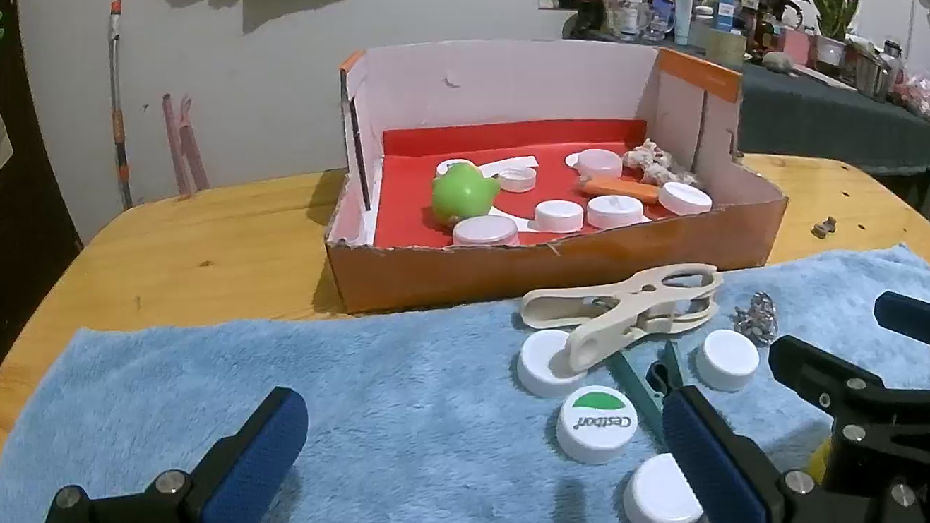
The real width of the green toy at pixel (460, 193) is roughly 5 centimeters.
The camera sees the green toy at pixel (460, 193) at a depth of 27 centimeters.
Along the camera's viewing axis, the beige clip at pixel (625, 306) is 19 centimeters out.
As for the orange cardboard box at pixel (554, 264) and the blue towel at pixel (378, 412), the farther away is the orange cardboard box.
